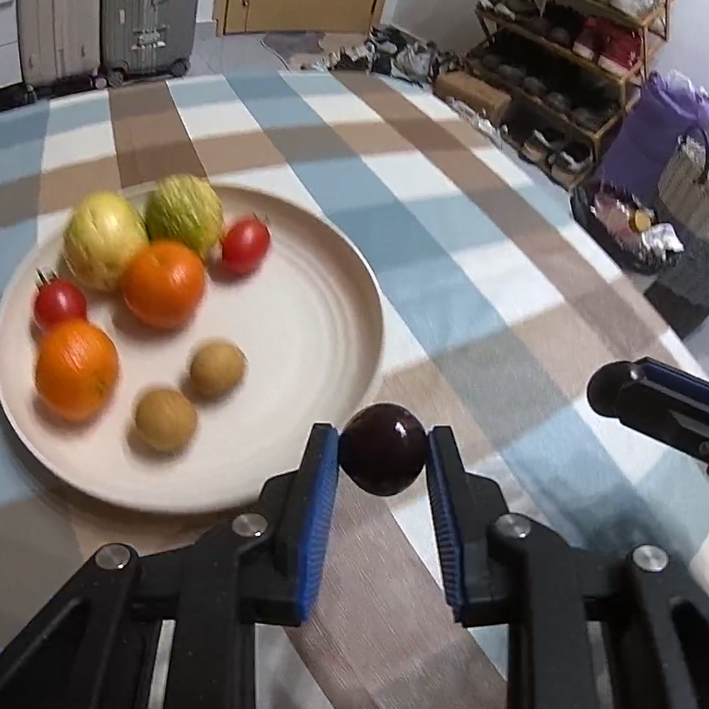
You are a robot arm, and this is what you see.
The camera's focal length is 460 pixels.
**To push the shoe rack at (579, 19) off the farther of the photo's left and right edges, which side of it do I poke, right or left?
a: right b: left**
a

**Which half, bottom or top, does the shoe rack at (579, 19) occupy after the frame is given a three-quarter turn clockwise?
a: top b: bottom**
a

